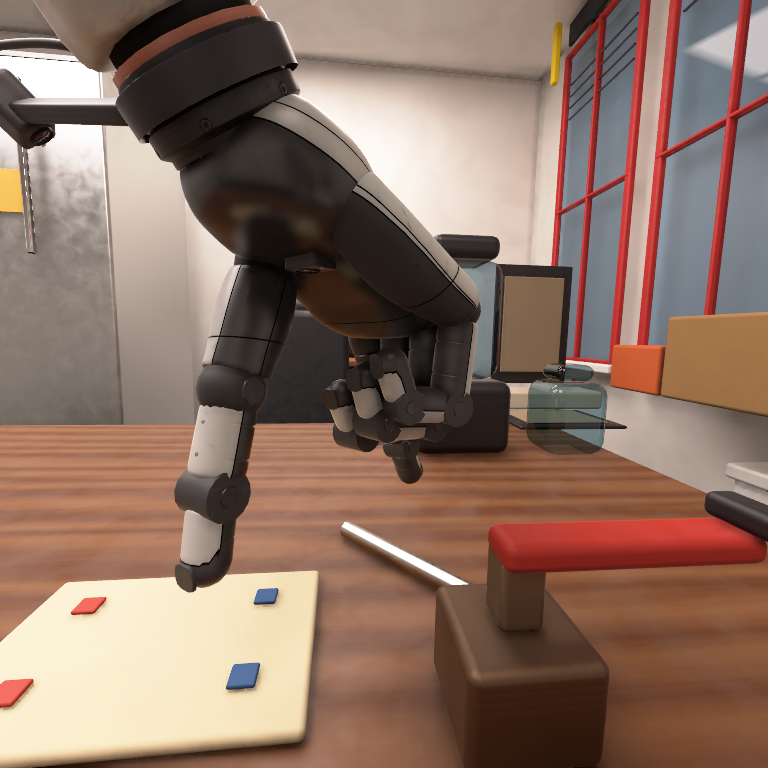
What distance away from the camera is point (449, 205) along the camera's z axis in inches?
105.58

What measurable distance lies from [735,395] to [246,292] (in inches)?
43.61

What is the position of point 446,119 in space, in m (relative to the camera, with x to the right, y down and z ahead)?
(0.415, -1.756, 2.611)

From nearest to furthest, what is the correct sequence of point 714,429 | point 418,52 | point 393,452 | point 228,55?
1. point 228,55
2. point 393,452
3. point 714,429
4. point 418,52

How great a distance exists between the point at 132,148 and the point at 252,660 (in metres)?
2.07

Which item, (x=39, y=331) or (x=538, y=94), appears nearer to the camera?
(x=39, y=331)

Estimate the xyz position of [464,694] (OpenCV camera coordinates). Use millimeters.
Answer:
(38, 145, 183)

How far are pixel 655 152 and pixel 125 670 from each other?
2.13m

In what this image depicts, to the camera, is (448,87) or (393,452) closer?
(393,452)

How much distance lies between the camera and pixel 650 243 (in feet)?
5.24

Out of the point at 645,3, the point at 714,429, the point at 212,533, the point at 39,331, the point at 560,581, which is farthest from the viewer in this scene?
the point at 645,3

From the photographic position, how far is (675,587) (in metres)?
0.33

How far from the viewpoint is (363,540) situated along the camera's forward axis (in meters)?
0.38

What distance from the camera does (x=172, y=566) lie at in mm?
348

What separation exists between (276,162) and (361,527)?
14.60 inches

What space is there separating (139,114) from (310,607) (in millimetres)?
298

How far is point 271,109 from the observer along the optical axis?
0.435 feet

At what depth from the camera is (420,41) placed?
2.32m

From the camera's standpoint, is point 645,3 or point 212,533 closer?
point 212,533

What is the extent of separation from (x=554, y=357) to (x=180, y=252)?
1974mm

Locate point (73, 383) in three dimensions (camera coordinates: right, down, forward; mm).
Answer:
(-1220, -2, 1546)

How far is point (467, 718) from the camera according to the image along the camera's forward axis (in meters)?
0.18

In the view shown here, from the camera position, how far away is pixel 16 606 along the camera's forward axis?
0.965 ft
